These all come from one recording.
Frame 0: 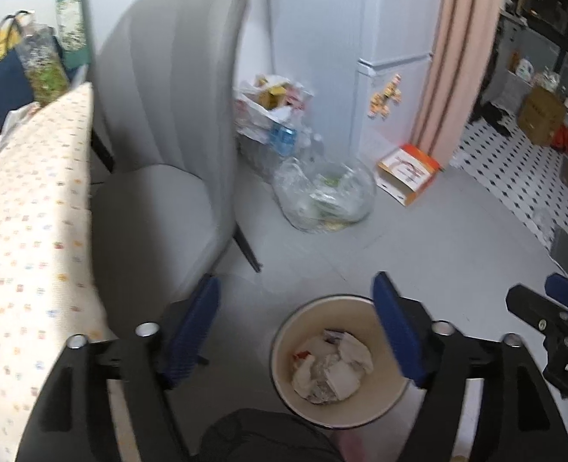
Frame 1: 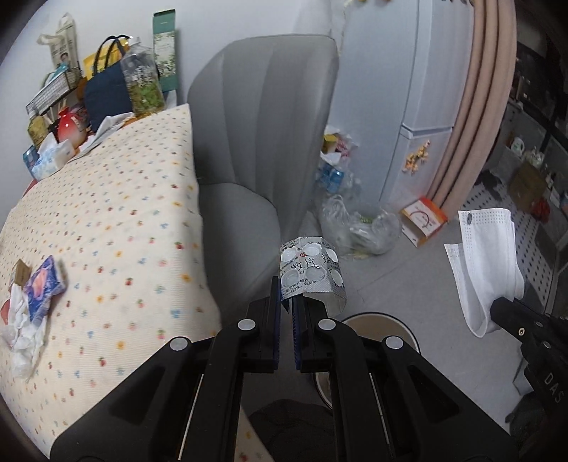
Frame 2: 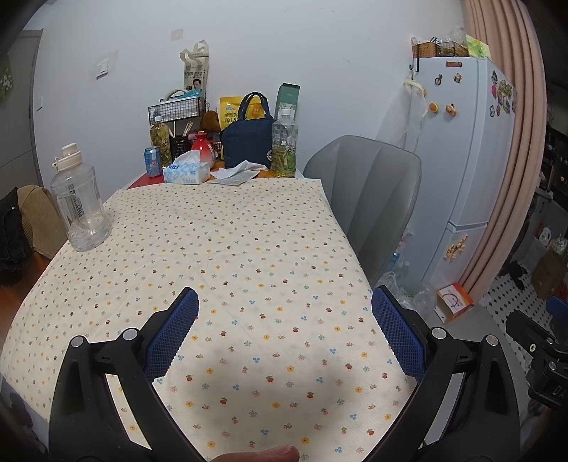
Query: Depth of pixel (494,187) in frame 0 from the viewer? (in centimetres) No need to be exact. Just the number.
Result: 112
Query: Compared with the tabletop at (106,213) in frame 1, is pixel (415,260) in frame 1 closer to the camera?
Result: no
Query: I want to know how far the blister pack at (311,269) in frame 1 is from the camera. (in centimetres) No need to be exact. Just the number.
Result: 12
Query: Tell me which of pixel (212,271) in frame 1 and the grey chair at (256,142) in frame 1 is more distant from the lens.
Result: grey chair at (256,142) in frame 1
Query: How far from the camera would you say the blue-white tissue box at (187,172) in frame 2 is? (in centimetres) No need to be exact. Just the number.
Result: 61
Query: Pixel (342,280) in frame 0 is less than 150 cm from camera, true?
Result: yes
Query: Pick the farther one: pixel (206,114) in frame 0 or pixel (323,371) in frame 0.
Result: pixel (323,371) in frame 0
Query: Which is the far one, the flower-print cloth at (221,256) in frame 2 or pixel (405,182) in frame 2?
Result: pixel (405,182) in frame 2
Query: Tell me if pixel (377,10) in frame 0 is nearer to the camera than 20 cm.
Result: no
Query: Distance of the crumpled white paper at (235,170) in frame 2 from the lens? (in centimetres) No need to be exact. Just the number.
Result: 73
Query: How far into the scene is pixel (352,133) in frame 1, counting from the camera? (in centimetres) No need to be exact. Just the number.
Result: 97
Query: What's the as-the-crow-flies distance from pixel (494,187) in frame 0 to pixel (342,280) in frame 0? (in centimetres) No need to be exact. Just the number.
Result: 107
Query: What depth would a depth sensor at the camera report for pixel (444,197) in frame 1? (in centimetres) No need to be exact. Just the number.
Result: 102
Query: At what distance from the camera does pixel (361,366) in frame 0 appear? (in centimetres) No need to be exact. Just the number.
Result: 57
